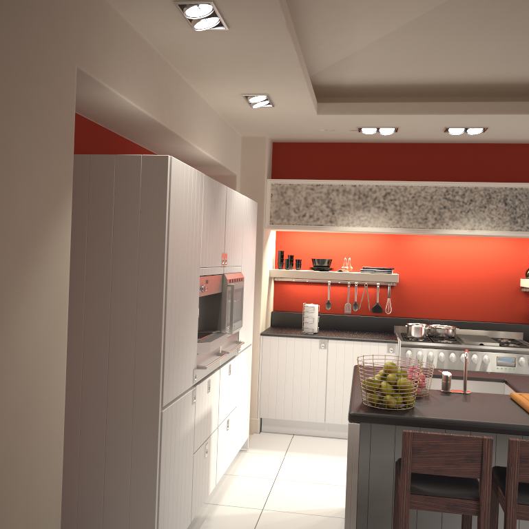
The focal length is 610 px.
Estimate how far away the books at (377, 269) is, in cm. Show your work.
Endpoints: (361, 268), (393, 270)
True size: about 34.9 cm
Size in the image = sqrt((393 - 361)^2 + (270 - 268)^2) = 32 px
Depth = focal length * true size / size in the image = 610 * 34.9 / 32 = 665.3 cm
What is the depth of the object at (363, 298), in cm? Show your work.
Endpoints: (365, 283), (361, 310)
True size: about 30.0 cm
Size in the image = sqrt((365 - 361)^2 + (310 - 283)^2) = 27 px
Depth = focal length * true size / size in the image = 610 * 30.0 / 27 = 677.8 cm
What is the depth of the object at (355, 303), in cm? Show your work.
Endpoints: (355, 281), (355, 311)
True size: about 32.7 cm
Size in the image = 311 - 281 = 30 px
Depth = focal length * true size / size in the image = 610 * 32.7 / 30 = 664.9 cm
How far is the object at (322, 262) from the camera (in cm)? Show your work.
Endpoints: (311, 261), (332, 261)
True size: about 22.1 cm
Size in the image = 332 - 311 = 21 px
Depth = focal length * true size / size in the image = 610 * 22.1 / 21 = 642.0 cm
